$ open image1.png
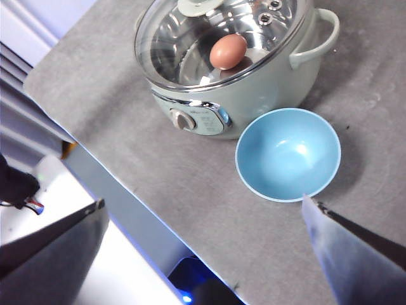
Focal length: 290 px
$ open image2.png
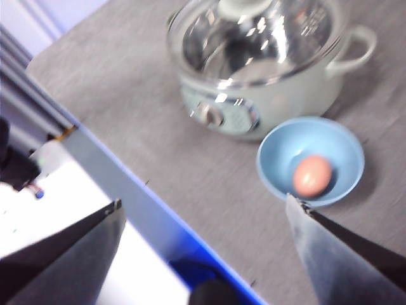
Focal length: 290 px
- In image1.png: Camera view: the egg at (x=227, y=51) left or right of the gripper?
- Right.
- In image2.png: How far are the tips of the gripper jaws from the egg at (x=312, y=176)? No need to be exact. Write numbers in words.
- Twenty-five centimetres.
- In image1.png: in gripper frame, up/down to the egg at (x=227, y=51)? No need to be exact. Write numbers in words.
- Up by six centimetres.
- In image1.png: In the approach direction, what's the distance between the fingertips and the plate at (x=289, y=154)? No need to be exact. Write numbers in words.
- Twenty-four centimetres.
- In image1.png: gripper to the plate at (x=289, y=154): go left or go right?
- Right.
